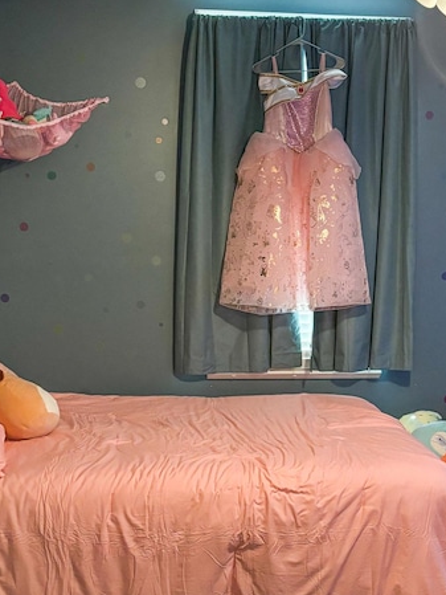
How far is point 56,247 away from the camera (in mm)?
4288

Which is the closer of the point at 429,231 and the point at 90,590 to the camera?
the point at 90,590

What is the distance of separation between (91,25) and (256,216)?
107 cm

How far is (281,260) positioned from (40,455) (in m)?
1.47

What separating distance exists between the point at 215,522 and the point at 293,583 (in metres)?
0.34

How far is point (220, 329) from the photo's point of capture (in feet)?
14.3

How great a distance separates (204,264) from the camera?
426 cm

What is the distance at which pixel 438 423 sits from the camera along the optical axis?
166 inches

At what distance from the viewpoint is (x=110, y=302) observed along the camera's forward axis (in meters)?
4.35

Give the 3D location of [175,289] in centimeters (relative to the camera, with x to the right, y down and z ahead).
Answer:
(-22, -3, 434)

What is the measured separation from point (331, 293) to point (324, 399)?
47 centimetres

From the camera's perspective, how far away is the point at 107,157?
4.28 metres

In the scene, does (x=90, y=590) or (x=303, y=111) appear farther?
(x=303, y=111)

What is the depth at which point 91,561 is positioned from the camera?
9.91 feet

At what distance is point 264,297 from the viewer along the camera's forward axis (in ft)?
13.8

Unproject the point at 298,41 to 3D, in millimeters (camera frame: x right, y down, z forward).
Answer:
(325, -1088, 4222)

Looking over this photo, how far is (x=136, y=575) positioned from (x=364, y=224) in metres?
2.02

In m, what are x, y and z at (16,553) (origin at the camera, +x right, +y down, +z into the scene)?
(-0.66, 0.82, 2.99)

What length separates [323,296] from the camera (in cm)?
425

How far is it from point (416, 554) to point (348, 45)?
7.49ft
